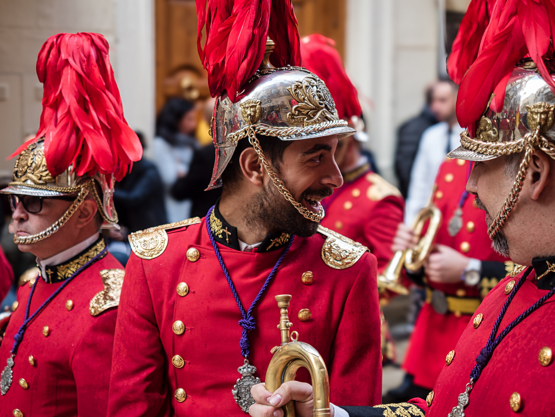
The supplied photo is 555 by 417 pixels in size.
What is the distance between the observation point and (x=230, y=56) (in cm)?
260

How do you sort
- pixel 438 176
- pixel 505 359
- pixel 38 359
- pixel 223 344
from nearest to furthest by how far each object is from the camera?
pixel 505 359 → pixel 223 344 → pixel 38 359 → pixel 438 176

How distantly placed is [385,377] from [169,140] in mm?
4066

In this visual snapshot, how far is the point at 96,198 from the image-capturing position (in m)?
3.41

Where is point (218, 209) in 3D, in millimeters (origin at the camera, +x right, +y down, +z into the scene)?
(-265, 3, 2803)

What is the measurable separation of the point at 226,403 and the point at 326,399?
638 mm

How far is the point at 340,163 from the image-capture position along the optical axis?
5.16 metres

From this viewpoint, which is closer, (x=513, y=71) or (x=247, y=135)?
(x=513, y=71)

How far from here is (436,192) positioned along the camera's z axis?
15.0 ft

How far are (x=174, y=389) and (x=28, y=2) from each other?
5.65 meters

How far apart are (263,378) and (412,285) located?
12.6 feet

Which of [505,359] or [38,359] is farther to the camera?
[38,359]

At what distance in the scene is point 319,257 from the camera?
267cm

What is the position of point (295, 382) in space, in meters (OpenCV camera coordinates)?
(0.06, 0.58, 2.10)

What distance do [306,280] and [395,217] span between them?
247 centimetres

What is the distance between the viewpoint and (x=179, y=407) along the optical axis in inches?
103

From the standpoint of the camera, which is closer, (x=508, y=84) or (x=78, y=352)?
(x=508, y=84)

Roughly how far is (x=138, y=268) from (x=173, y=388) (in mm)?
532

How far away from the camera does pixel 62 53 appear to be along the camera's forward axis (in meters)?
3.37

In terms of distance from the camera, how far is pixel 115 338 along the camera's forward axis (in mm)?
2746

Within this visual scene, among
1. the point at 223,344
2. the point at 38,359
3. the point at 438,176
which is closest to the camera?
the point at 223,344

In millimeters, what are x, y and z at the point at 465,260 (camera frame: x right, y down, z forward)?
(1242, 341, 4137)

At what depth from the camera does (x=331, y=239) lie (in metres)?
2.77
